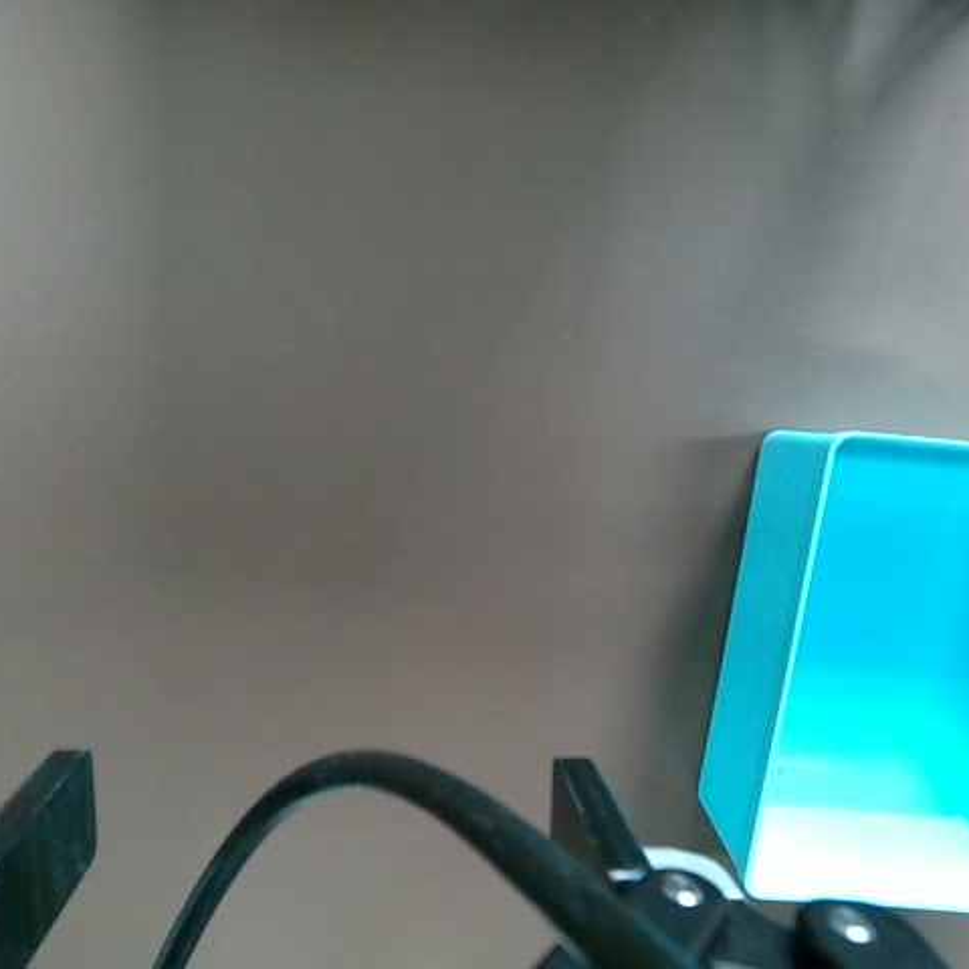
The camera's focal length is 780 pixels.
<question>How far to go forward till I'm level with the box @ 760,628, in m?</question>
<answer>0.318 meters.</answer>
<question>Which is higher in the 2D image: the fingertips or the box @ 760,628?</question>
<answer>The box @ 760,628.</answer>
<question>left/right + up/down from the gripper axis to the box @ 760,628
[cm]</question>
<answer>Right by 25.3 centimeters, down by 6.7 centimeters.</answer>
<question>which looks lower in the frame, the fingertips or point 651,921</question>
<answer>Point 651,921.</answer>
